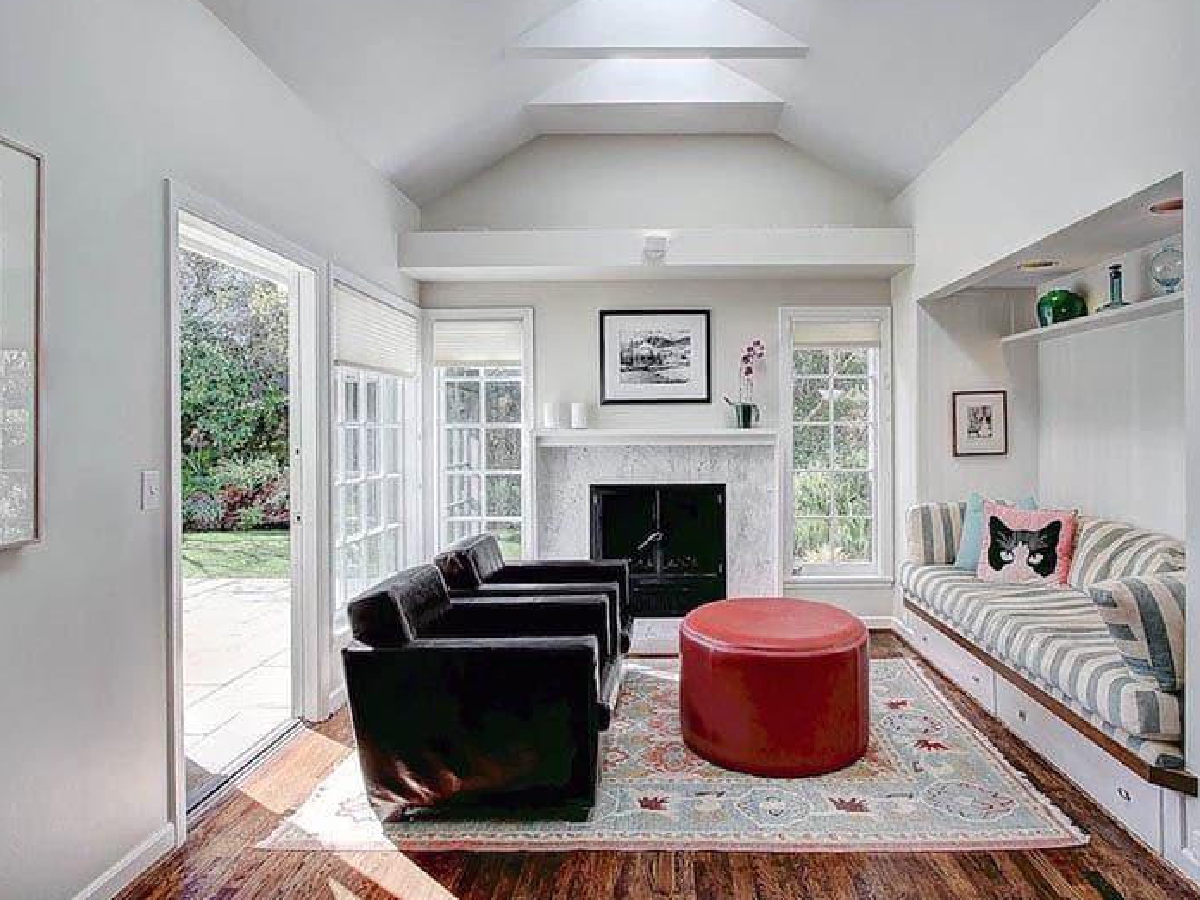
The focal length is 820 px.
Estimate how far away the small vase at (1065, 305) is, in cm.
427.0
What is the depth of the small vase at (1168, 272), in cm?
346.9
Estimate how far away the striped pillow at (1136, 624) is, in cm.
243.6
